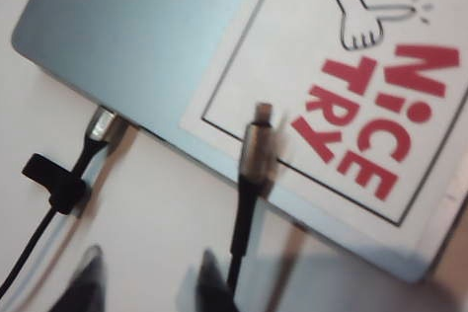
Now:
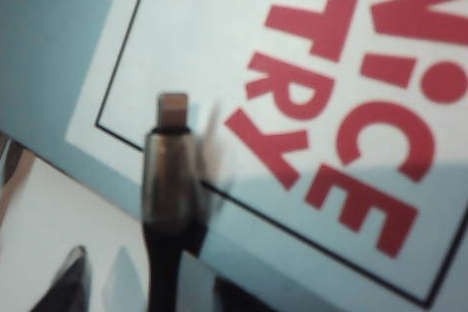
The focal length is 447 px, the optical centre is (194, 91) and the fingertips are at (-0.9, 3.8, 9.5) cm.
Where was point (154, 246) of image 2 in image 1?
[245, 190]
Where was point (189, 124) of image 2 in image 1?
[270, 122]
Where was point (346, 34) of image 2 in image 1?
[368, 81]
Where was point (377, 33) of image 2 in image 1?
[386, 82]
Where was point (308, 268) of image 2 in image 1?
[334, 205]
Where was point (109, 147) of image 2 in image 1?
[210, 133]
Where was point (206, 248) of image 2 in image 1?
[273, 194]
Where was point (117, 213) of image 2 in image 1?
[210, 179]
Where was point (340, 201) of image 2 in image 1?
[356, 171]
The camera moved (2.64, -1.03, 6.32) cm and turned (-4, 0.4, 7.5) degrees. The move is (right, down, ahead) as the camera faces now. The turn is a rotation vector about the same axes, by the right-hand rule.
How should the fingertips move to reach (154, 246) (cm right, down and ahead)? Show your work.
Match in image 1: (245, 190)
Lens distortion: small
Without the rotation = (245, 190) rotated by (4, -0.4, -7.5) degrees = (252, 151)
Shift in x = 252 - 154 = 98 px
Pixels from centre = 252 - 194 = 58 px
Depth = (focal length · move right - pixels from centre · move ahead) / shift = (447 · 2.64 - 58 · 6.32) / 98 = (1180.08 - 366.56) / 98 = 813.52 / 98 = 8.3 cm
Right of the camera = (x - centre x) · depth / focal length = (154 - 194) · 8.3 / 447 = -0.7 cm
Down from the camera = (y - centre y) · depth / focal length = (246 - 91) · 8.3 / 447 = 2.9 cm
From the fingertips = (right, down, depth) - fingertips = (-0.7, 2.9, 8.3) - (-0.9, 3.8, 9.5) = (0.2, -0.9, -1.2) cm
Between the fingers? maybe
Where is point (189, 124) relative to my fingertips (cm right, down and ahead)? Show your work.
Match in image 1: (270, 122)
Lens distortion: small
Without the rotation = (270, 122) rotated by (4, -0.4, -7.5) degrees = (268, 81)
Shift in x = 268 - 189 = 79 px
Pixels from centre = 268 - 194 = 74 px
Depth = (focal length · move right - pixels from centre · move ahead) / shift = (447 · 2.64 - 74 · 6.32) / 79 = (1180.08 - 467.68) / 79 = 712.4 / 79 = 9.0 cm
Right of the camera = (x - centre x) · depth / focal length = (189 - 194) · 9.0 / 447 = -0.1 cm
Down from the camera = (y - centre y) · depth / focal length = (124 - 91) · 9.0 / 447 = 0.7 cm
From the fingertips = (right, down, depth) - fingertips = (-0.1, 0.7, 9.0) - (-0.9, 3.8, 9.5) = (0.8, -3.1, -0.5) cm
Between the fingers? no
